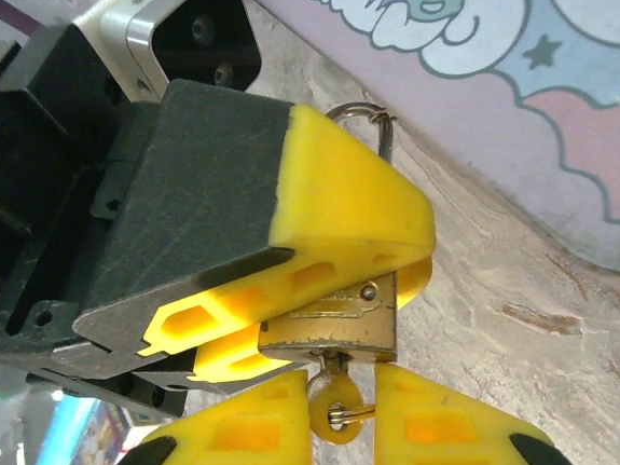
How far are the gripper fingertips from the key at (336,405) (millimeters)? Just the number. 4
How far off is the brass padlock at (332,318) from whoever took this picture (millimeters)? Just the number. 89
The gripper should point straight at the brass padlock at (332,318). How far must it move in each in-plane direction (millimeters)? 2 left / 17 up
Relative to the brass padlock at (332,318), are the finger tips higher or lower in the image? lower
